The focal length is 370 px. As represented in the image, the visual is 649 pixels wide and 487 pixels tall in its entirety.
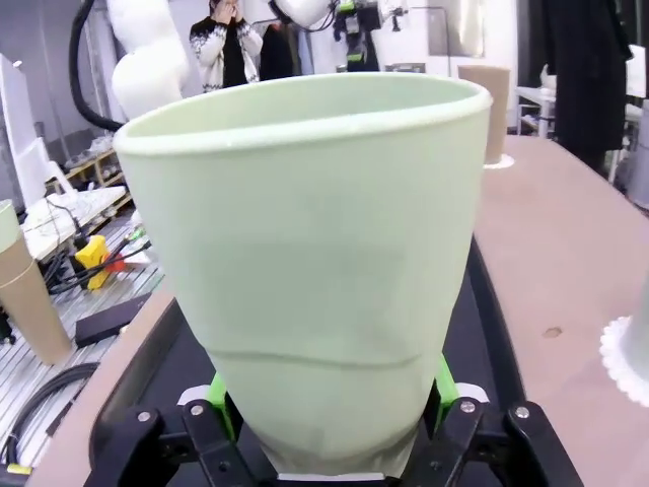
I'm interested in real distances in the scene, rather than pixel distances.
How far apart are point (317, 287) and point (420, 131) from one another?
0.102 ft

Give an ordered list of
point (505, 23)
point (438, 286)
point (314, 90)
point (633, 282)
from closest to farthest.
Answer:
point (438, 286) → point (314, 90) → point (633, 282) → point (505, 23)

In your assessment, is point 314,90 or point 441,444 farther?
point 314,90

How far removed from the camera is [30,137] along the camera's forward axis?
0.746 m

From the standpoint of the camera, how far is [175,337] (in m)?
0.276

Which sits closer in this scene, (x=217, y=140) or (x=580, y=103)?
(x=217, y=140)

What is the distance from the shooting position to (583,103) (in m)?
1.483

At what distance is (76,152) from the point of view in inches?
107.42

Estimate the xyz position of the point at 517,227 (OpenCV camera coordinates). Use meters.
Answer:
(0.209, -0.027, 0.374)

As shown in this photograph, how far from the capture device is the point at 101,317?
517mm

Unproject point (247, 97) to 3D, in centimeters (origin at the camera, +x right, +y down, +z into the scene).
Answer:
(-2.7, -5.1, 11.2)

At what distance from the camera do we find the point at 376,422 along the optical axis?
0.309 ft

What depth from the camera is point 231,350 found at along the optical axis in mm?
79

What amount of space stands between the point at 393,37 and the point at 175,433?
397.8 cm

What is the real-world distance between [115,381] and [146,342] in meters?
0.041

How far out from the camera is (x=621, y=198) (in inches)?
16.59

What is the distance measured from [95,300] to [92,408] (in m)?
0.452

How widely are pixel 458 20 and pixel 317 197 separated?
4.155 metres

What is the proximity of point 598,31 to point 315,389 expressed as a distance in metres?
2.122

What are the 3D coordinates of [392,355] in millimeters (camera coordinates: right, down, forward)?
(14, 23, 80)

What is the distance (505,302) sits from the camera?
27.5 centimetres

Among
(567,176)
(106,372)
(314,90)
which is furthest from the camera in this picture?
(567,176)

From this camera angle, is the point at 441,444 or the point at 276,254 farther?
the point at 441,444
